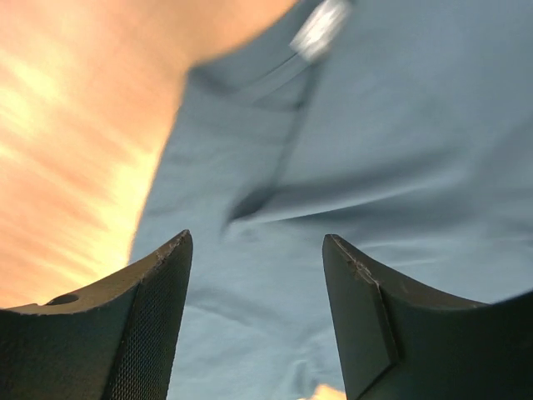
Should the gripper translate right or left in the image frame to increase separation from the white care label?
left

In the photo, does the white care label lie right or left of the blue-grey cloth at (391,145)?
left

